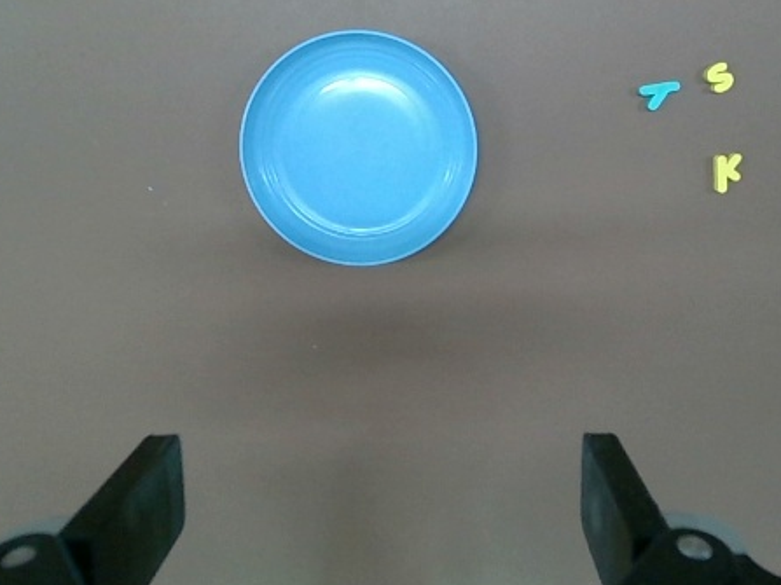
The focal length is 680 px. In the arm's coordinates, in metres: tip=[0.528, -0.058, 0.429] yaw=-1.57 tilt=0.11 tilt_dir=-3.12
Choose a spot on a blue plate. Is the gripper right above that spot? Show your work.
Blue plate: pixel (357, 149)
Going straight down, the gripper lands at: (413, 166)
Gap right in the picture ≈ -0.048 m
Gap up in the picture ≈ 0.015 m
Picture right, in the arm's axes = (cos(yaw), sin(yaw)) = (cos(-1.57), sin(-1.57)) = (0.001, -1.000)
Picture up, in the arm's axes = (-sin(yaw), cos(yaw)) = (1.000, 0.001)
Move = gap right × picture right + gap up × picture up = -0.048 × (0.001, -1.000) + 0.015 × (1.000, 0.001) = (0.015, 0.048) m
Target = tip + move = (0.528, -0.058) + (0.015, 0.048) = (0.543, -0.010) m
Length of the move = √(0.015² + 0.048²) = 0.050 m
Lined up (within 0.02 m)? 0.050 ≥ 0.02, so no
